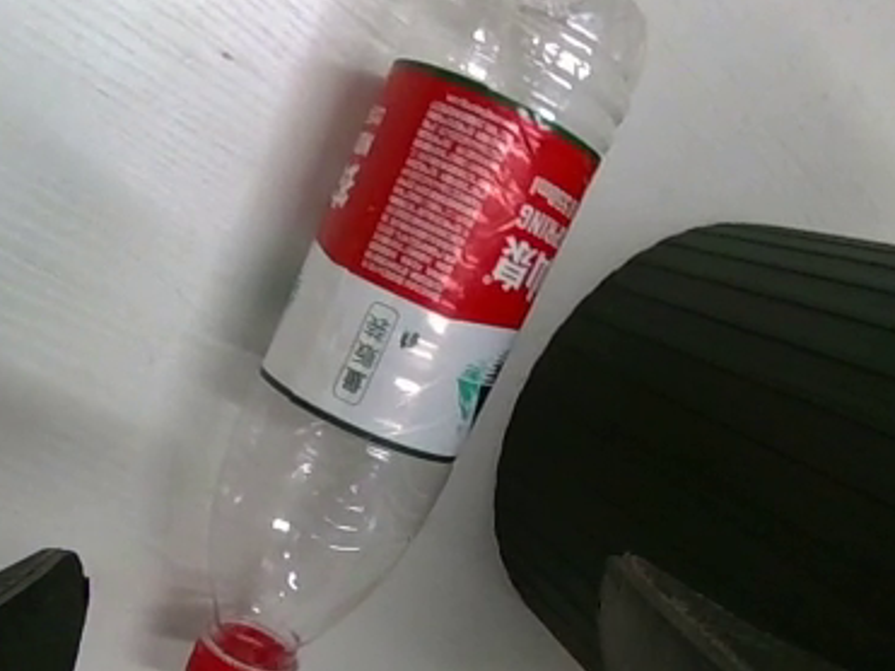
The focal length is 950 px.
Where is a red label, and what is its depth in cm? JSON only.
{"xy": [461, 191], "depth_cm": 23.0}
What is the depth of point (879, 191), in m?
0.38
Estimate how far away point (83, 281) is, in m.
0.26
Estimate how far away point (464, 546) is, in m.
0.36
